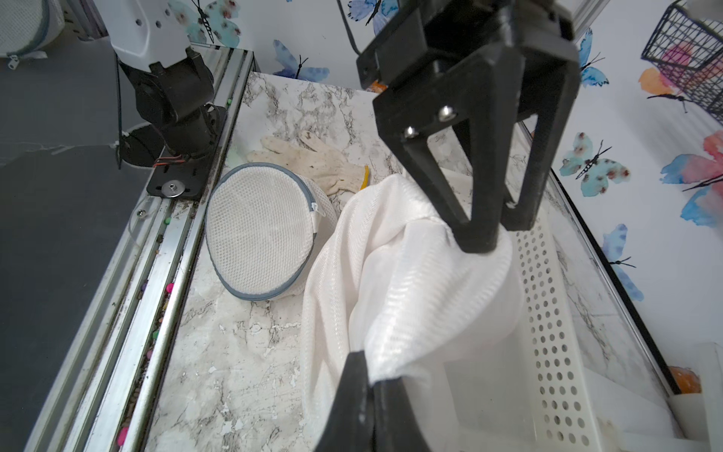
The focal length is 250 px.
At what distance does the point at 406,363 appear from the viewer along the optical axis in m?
0.080

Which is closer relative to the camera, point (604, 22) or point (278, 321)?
point (278, 321)

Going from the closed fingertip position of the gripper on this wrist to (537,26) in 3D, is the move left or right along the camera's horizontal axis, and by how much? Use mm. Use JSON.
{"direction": "right", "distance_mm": 60}

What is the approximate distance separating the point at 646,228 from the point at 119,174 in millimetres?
903

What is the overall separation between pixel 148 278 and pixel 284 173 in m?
0.226

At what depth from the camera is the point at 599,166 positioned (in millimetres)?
545

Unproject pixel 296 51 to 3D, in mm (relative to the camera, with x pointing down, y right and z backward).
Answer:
(-389, -161, -610)

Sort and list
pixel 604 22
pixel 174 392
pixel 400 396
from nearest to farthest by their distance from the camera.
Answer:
pixel 400 396 < pixel 174 392 < pixel 604 22

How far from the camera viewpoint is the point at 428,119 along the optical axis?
10.3 centimetres

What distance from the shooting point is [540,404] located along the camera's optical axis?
1.080 ft

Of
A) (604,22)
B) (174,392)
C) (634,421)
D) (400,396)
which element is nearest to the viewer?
(400,396)

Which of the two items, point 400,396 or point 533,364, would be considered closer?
point 400,396

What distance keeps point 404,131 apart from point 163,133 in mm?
411

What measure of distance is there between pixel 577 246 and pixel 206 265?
26.37 inches

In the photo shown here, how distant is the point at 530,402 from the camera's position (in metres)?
0.340

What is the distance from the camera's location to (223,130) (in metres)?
0.469

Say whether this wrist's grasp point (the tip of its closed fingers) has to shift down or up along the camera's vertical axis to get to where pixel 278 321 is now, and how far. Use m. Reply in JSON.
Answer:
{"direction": "down", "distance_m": 0.068}

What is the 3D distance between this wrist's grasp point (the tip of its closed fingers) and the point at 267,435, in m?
0.265

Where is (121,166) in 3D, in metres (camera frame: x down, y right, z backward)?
(-0.082, -0.367, -0.381)

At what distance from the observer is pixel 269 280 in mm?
306

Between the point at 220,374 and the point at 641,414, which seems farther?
the point at 641,414

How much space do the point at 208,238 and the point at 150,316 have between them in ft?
0.343

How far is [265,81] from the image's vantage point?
0.565 m

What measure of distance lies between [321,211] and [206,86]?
0.230 meters

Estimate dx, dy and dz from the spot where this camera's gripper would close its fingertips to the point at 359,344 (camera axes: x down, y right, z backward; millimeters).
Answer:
(6, -2, -33)

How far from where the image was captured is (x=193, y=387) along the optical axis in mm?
282

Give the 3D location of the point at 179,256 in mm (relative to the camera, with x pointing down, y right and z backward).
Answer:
(42, -257, -351)
